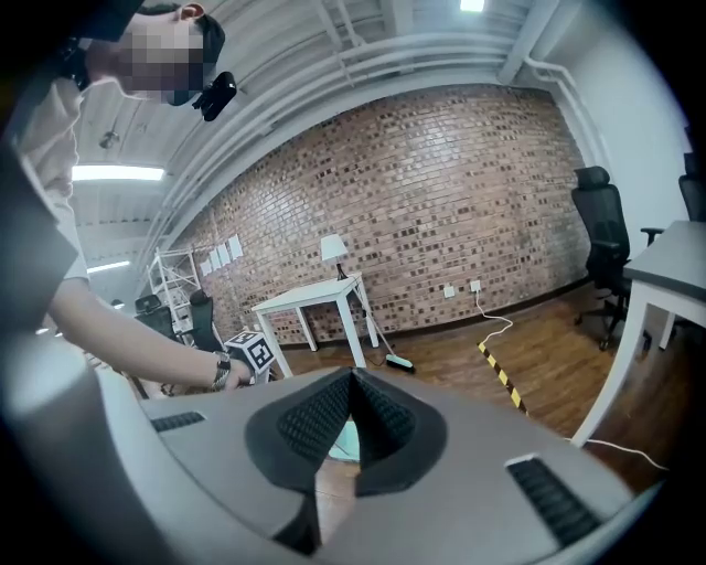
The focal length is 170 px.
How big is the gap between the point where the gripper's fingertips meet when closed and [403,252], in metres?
1.39

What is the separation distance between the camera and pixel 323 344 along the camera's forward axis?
5.869ft

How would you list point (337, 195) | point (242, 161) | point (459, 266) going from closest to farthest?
point (459, 266) < point (337, 195) < point (242, 161)

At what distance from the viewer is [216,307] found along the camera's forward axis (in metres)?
2.22

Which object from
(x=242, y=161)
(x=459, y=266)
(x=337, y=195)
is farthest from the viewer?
(x=242, y=161)

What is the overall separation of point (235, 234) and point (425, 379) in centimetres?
245.0

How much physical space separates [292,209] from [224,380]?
1.64 metres

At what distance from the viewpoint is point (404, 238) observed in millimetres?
1357

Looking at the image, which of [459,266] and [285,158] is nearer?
[459,266]

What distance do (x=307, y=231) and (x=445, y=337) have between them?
5.284 ft

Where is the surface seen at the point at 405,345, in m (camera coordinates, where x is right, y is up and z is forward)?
(0.489, -0.586, 1.399)

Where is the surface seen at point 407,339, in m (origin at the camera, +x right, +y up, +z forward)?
(0.541, -0.560, 1.496)

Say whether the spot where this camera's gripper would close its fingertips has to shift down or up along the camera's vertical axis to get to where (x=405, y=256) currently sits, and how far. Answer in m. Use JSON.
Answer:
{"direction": "up", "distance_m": 0.259}

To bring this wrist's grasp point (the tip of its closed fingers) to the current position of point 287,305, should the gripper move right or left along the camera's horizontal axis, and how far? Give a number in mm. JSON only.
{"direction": "left", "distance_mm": 421}

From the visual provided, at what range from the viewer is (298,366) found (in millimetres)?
1521

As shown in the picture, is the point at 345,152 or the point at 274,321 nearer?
the point at 345,152

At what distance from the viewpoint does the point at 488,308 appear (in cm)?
126.4

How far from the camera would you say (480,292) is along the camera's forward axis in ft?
4.15

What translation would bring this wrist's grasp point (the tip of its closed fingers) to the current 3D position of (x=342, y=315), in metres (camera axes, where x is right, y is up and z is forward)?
(-0.044, -0.160, 0.908)

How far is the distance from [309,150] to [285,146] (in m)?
0.33

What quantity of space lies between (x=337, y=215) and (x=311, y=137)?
2.919 ft

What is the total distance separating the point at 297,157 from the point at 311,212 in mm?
626

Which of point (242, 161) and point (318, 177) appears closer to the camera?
point (318, 177)

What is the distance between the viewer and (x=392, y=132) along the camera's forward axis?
1167 mm

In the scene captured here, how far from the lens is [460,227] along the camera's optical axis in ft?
3.98

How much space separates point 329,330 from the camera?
173.6 centimetres

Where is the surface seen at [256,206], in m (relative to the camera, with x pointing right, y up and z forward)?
(-1.067, 0.835, 1.656)
